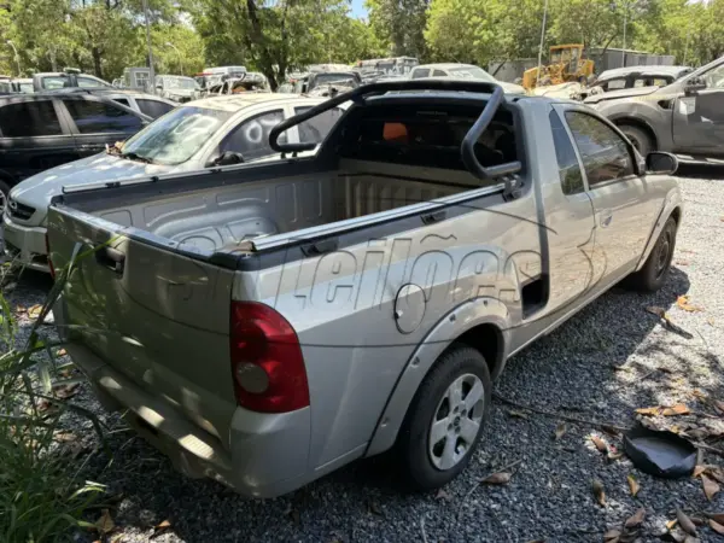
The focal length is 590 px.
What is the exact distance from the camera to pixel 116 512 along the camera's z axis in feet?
9.11

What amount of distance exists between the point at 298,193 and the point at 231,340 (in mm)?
2403

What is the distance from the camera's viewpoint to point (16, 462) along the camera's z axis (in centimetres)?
244

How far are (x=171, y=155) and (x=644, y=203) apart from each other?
4367 mm

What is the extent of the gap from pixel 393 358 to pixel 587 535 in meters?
1.24

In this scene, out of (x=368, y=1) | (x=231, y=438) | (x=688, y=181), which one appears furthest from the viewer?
(x=368, y=1)

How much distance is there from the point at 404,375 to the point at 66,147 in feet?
21.4

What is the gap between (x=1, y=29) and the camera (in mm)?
30625

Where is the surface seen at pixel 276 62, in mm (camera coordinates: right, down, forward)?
(-2099, -5165, 14609)

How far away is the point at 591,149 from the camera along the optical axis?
158 inches

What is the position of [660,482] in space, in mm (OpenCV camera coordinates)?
(1505, 1061, 2984)

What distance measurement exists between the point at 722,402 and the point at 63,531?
3.69 metres

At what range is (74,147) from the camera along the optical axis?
7410mm

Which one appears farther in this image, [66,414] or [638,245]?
[638,245]

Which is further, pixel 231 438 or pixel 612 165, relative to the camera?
pixel 612 165

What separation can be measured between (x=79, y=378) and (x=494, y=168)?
2221mm

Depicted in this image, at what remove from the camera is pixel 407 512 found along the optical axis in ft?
9.09

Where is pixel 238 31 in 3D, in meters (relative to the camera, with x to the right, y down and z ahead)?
(-2.93, -5.68, 14.05)

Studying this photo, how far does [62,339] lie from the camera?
2.91 m

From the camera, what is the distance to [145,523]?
271 centimetres

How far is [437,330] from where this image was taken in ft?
8.41

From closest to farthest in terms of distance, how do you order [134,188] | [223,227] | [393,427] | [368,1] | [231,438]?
[231,438] → [393,427] → [134,188] → [223,227] → [368,1]

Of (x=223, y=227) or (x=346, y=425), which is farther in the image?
(x=223, y=227)
